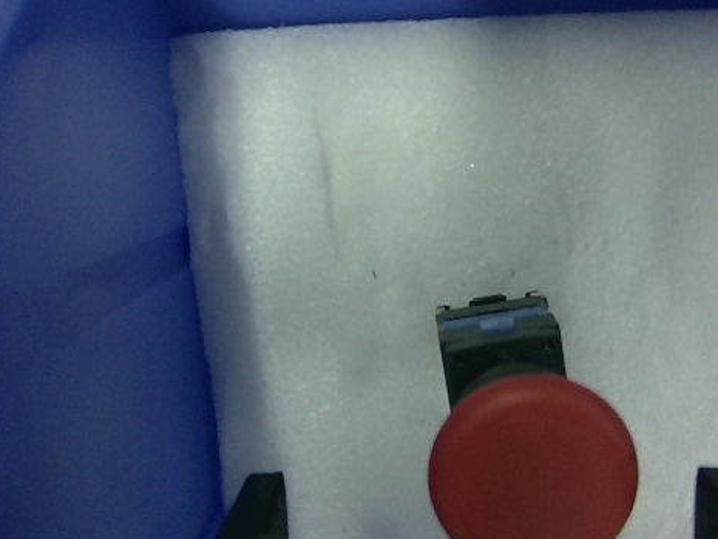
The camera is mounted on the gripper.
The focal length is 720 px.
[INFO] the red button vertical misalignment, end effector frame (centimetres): 2 up
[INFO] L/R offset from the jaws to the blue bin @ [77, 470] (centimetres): 8 to the left
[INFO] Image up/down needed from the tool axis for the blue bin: up
